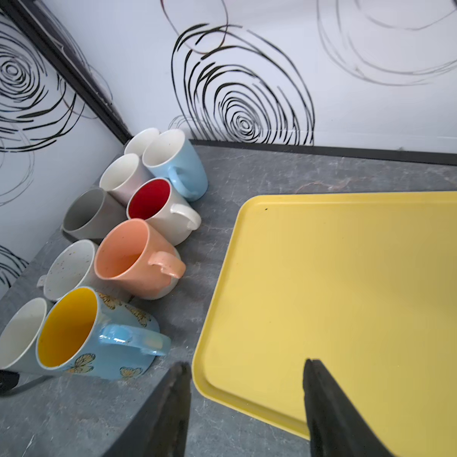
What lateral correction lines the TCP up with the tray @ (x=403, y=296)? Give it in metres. 0.173 metres right to line up with the tray @ (x=403, y=296).
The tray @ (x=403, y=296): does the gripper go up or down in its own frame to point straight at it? In gripper coordinates, the vertical direction toward the tray @ (x=403, y=296) is down.
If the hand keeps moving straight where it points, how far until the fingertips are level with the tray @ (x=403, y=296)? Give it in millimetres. Estimated 152 millimetres.
